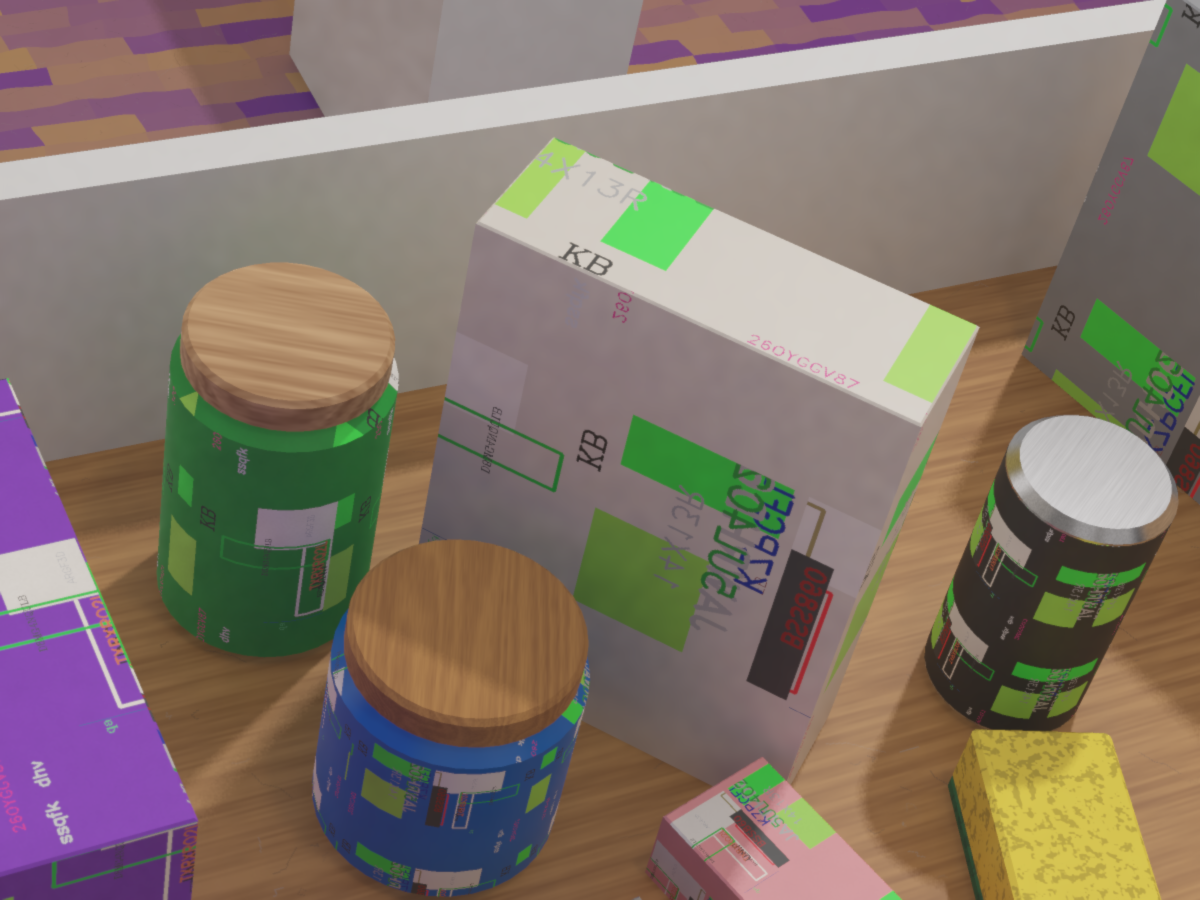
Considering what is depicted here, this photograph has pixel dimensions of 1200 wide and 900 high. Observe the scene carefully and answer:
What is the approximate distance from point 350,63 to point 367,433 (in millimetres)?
1416

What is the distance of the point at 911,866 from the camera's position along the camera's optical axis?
0.892m

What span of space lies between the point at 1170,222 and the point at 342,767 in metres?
0.436

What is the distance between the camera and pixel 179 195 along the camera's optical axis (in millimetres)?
887

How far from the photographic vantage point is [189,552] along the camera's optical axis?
873 mm

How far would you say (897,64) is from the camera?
1010 mm

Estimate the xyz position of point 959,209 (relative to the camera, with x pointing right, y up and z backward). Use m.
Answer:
(0.166, 0.111, -1.097)

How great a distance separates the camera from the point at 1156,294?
103.2 centimetres

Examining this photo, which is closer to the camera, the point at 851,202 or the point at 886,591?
the point at 886,591

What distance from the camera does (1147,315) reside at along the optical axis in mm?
1041

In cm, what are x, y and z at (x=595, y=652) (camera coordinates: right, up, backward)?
(-0.2, -7.5, -88.4)

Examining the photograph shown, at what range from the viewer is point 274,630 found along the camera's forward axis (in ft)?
2.919

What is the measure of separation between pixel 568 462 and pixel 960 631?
19.0 centimetres

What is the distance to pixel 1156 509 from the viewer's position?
34.32 inches

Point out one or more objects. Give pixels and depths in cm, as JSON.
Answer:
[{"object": "can", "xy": [1049, 572], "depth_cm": 87.6}]

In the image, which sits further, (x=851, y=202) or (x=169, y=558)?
(x=851, y=202)

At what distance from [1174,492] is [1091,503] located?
3.7 cm

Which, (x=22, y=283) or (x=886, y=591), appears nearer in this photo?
(x=22, y=283)
